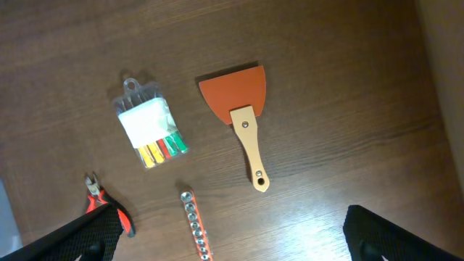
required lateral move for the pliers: left
